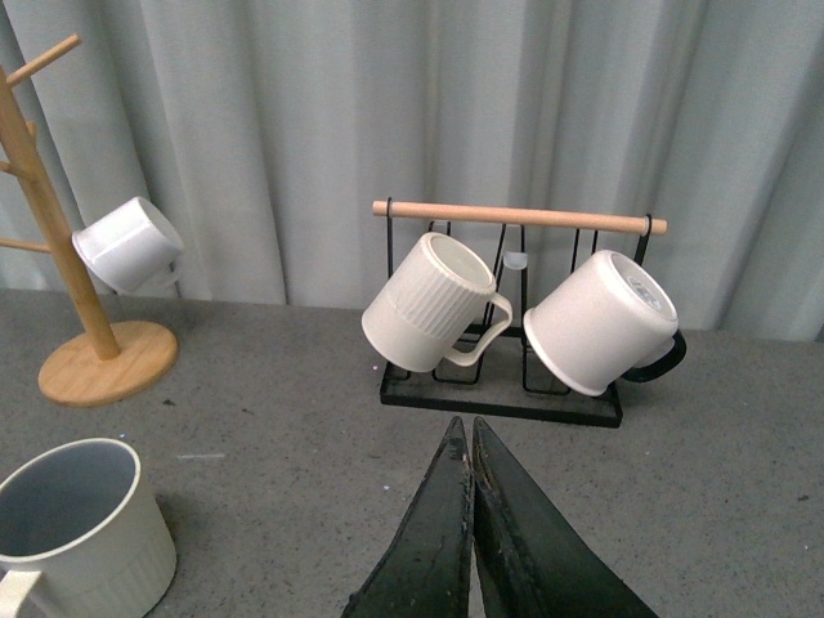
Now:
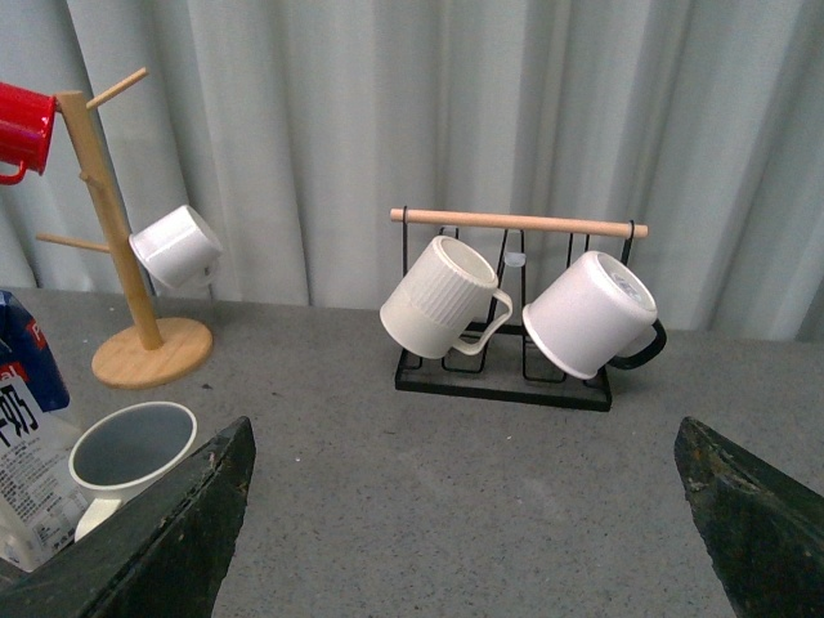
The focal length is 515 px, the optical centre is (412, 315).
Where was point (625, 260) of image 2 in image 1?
[639, 259]
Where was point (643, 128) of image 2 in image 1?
[658, 106]
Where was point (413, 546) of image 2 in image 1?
hidden
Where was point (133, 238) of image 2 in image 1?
[76, 237]
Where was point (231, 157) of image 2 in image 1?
[191, 141]
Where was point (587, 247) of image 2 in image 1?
[596, 243]
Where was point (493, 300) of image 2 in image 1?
[490, 305]
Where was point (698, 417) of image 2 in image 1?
[717, 433]
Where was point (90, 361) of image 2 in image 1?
[37, 373]
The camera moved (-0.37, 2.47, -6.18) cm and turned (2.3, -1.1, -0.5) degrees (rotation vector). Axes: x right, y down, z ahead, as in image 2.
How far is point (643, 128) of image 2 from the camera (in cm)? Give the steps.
Same point in image 1: (658, 106)
Lens distortion: small
With the camera's turn undone = (658, 106) rotated by (-2.3, 1.1, 0.5) degrees = (668, 130)
Shift in x = 668 - 643 = 25 px
Pixels from centre = 668 - 412 = 256 px
Depth = (focal length · move right - pixels from centre · move ahead) / shift = (515 · (-0.37) - 256 · (-6.18)) / 25 = (-190.55 - (-1582.08)) / 25 = 1391.53 / 25 = 55.7 cm
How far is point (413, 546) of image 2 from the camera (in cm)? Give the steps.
Same point in image 1: hidden, so can't triangulate
Depth by eye ≈ 39.0 cm
